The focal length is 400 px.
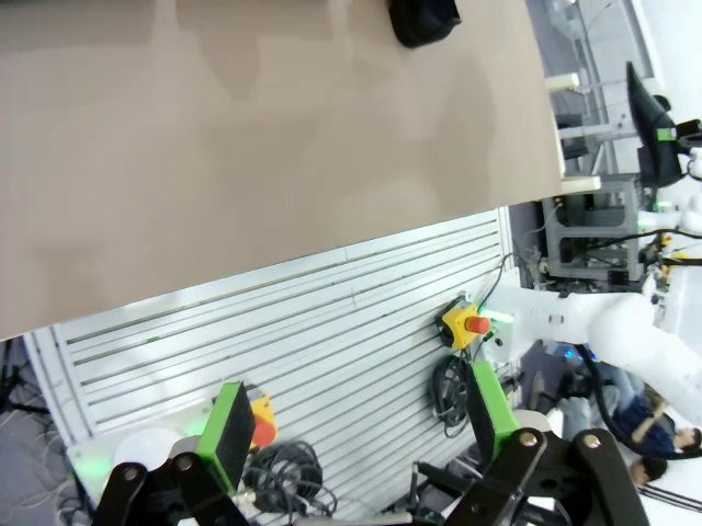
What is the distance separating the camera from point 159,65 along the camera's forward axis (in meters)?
0.357

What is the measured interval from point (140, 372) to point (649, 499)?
10.029 feet

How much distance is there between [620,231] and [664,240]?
28.97 inches

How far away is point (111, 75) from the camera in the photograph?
1.070ft

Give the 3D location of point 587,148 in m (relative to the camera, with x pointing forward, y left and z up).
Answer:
(2.253, -1.527, 0.799)

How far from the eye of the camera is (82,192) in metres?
0.324

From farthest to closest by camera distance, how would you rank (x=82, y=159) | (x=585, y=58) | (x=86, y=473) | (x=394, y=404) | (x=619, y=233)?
1. (x=585, y=58)
2. (x=619, y=233)
3. (x=394, y=404)
4. (x=86, y=473)
5. (x=82, y=159)

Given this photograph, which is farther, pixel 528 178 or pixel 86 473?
pixel 528 178

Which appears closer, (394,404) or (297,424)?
(297,424)

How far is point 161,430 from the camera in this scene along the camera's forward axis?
0.491 metres

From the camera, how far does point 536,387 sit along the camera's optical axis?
2713mm

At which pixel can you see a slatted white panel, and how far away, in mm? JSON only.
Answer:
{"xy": [330, 340], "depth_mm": 685}

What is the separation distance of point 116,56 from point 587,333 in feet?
2.972

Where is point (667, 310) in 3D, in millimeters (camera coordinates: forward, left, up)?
(1930, -1926, -258)

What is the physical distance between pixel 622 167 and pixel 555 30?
1472 mm

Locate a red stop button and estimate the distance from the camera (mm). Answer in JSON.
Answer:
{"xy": [475, 323], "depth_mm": 788}

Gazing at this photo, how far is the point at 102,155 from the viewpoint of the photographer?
33.3 cm

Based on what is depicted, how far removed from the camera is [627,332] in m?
0.620

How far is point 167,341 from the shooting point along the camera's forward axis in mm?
517
